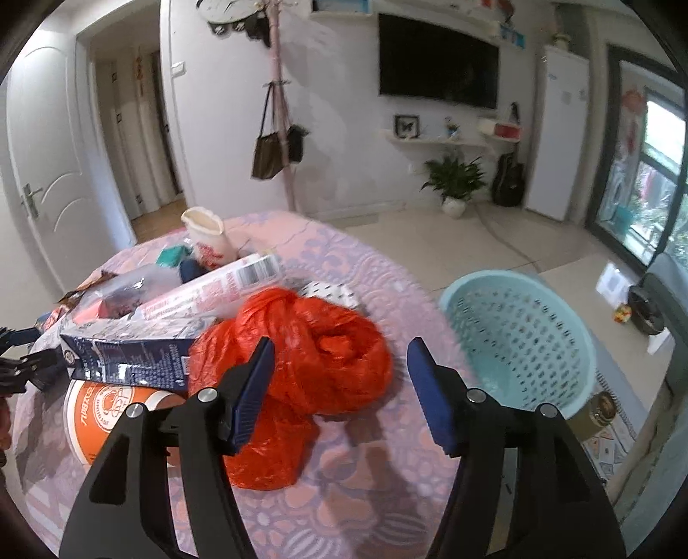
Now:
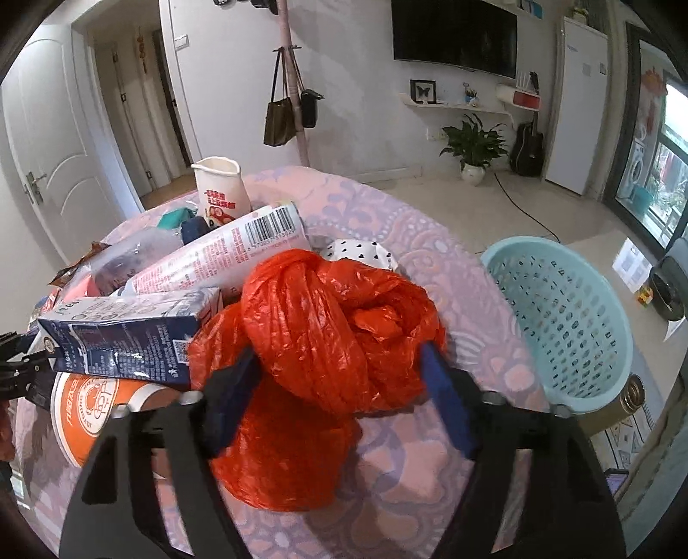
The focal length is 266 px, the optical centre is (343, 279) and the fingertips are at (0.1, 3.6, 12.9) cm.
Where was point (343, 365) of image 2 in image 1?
[310, 376]
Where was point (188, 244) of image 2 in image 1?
[188, 282]
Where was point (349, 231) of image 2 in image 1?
[323, 273]
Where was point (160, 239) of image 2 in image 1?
[161, 275]
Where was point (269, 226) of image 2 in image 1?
[256, 272]
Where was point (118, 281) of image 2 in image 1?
[123, 308]
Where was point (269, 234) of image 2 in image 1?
[256, 278]
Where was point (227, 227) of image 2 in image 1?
[222, 271]
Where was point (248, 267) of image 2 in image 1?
[240, 303]
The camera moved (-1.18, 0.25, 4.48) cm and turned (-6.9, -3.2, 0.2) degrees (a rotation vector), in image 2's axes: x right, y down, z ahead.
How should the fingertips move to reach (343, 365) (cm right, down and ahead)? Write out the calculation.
Match in image 1: (310, 376)
Lens distortion: too large to triangulate
Estimated depth ≈ 10.0 cm
Right of the camera = (x - centre x) * depth / focal length = (343 - 343) * 10.0 / 266 = 0.0 cm
Down from the camera = (y - centre y) * depth / focal length = (365 - 279) * 10.0 / 266 = 3.2 cm
From the fingertips = (right, down, depth) - fingertips = (0.0, 3.2, 10.0) - (0.1, 3.6, 12.9) = (-0.1, -0.4, -2.9) cm
Between the fingers? maybe
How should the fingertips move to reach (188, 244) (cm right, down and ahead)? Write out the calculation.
Match in image 1: (188, 282)
Lens distortion: large, but it mostly cancels out here
With the camera's turn undone = (188, 282) rotated by (6.9, 3.2, -0.2) degrees = (206, 251)
Parallax in x = 206 - 188 = 18 px
Pixels from centre = 206 - 343 = -137 px
Depth = (focal length * move right - pixels from centre * move ahead) / parallax = (266 * (-1.18) - (-137) * 4.48) / 18 = (-313.88 - (-613.76)) / 18 = 299.88 / 18 = 16.7 cm
Right of the camera ≈ -11.2 cm
Down from the camera ≈ -2.6 cm
From the fingertips = (right, down, depth) - fingertips = (-11.2, -2.6, 16.7) - (0.1, 3.6, 12.9) = (-11.3, -6.2, 3.8) cm
Between the fingers? no
